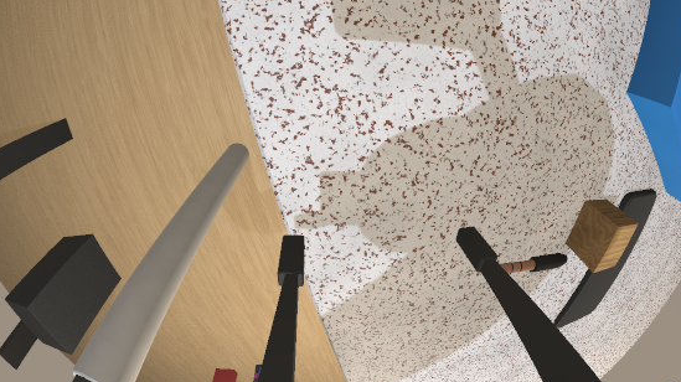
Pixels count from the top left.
[INFO] claw tip to the cube distance (centimetres): 13.7
[INFO] claw tip to the plug distance (centimetres): 10.8
[INFO] claw tip to the spot at pixel (532, 192) distance (centimetres): 8.4
[INFO] claw tip to the phone distance (centimetres): 24.1
